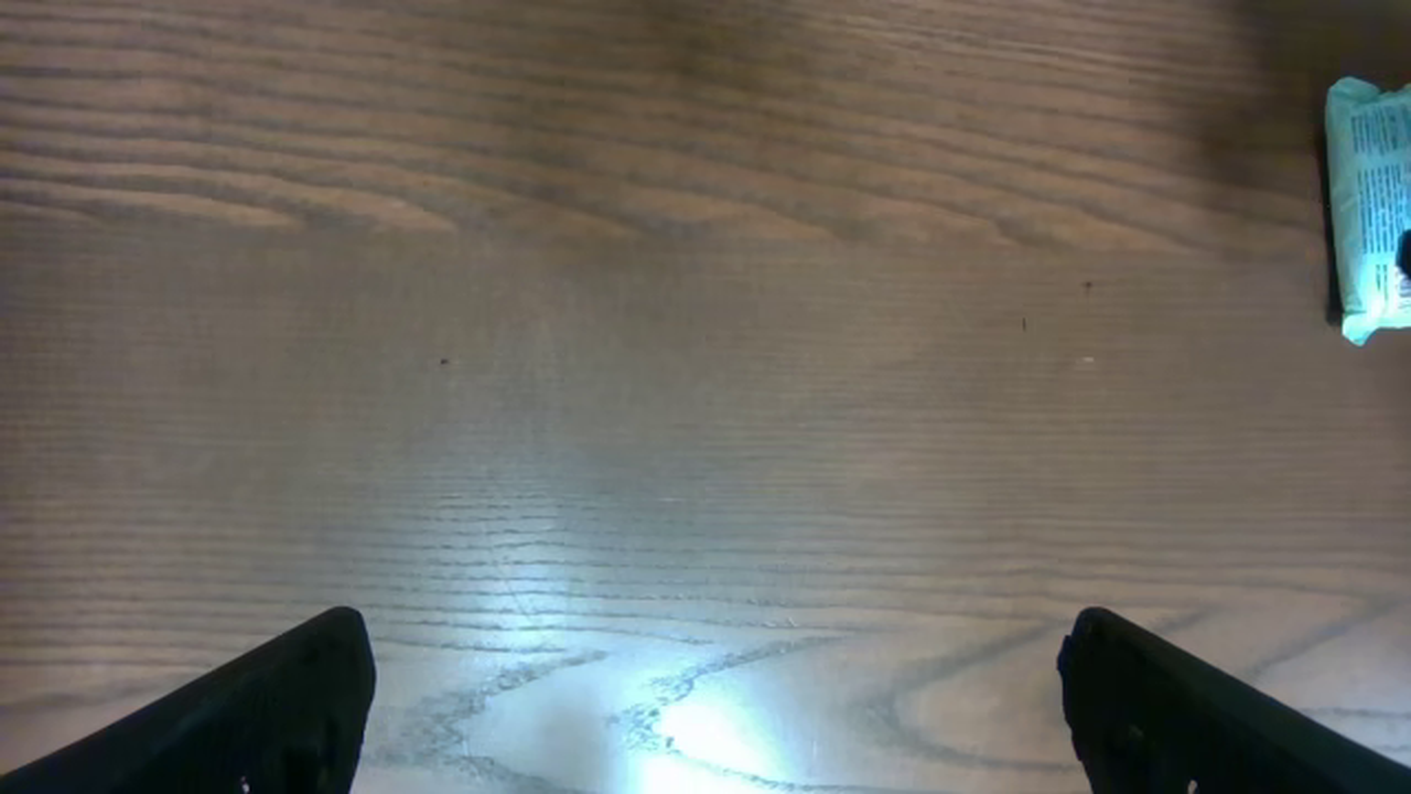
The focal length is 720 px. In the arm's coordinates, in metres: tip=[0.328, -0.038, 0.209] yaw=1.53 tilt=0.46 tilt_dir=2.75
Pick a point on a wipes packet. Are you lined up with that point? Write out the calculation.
Wipes packet: at (1370, 113)
Where the gripper would land: (622, 462)
Offset right in the picture ~ 0.354 m
Offset up in the picture ~ 0.170 m
Picture right, in the arm's axes = (cos(yaw), sin(yaw)) = (cos(1.53), sin(1.53)) = (0.041, 0.999)
Picture up, in the arm's axes = (-sin(yaw), cos(yaw)) = (-0.999, 0.041)
Move = offset right * picture right + offset up * picture up = 0.354 * (0.041, 0.999) + 0.170 * (-0.999, 0.041) = (-0.155, 0.361) m
Goal = tip + move = (0.328, -0.038) + (-0.155, 0.361) = (0.173, 0.323) m
Distance to move = sqrt((-0.155)**2 + 0.361**2) = 0.393 m
Lined up (within 0.02 m)? 0.393 >= 0.02, so no
